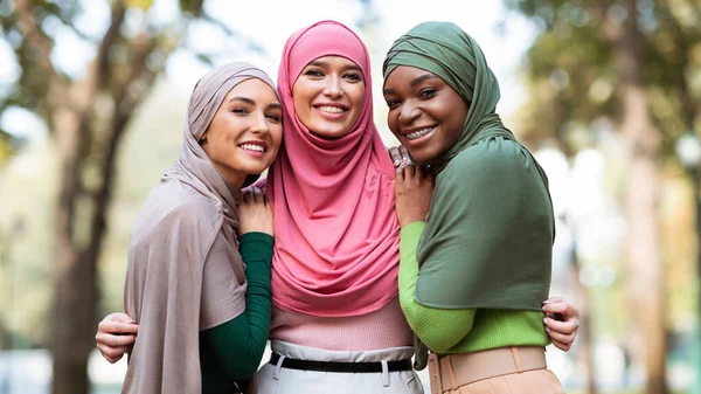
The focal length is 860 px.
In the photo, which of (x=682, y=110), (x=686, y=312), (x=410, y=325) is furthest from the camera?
(x=686, y=312)

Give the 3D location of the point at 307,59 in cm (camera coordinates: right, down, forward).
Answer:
(-17, -55, 342)

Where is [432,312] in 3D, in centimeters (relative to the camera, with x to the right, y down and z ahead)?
(28, 40, 296)

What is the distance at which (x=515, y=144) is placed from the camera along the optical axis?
3.12 metres

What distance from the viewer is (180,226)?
3.13 metres

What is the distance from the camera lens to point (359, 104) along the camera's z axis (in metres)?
3.41

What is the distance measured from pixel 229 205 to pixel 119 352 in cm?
69

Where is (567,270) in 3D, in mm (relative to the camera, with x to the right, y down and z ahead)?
(6000, 2038, 23828)

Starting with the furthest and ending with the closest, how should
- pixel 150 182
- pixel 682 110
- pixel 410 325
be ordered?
pixel 150 182 → pixel 682 110 → pixel 410 325

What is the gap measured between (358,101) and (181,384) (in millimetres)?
1266

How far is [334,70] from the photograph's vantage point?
3.40 m

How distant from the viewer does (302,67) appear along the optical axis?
11.3 ft

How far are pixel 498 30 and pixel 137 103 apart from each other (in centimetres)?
775

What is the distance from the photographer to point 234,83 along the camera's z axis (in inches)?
131

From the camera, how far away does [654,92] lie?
1756cm

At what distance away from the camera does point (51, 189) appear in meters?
35.4

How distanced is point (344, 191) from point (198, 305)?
762 millimetres

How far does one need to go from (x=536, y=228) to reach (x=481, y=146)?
356 mm

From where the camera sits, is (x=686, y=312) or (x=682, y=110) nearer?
(x=682, y=110)

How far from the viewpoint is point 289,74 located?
3535 mm

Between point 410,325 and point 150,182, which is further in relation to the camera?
point 150,182

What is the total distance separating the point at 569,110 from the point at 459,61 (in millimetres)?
17511

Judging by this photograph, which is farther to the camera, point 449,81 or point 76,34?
point 76,34
